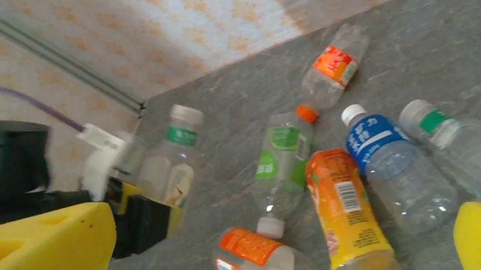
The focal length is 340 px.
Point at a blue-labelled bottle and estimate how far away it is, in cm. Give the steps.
Pixel: (385, 154)
Edge pixels: (342, 113), (439, 224)
Apparent size = √((439 - 342)² + (224 - 113)²) = 147 px
Physical size ≈ 16.1 cm
Depth = focal length × physical size / apparent size = 340 × 16.1 / 147 = 37.2 cm
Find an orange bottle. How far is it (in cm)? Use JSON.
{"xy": [345, 215], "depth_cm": 34.3}
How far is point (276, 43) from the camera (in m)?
0.695
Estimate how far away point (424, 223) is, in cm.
33.1
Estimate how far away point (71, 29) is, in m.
0.762
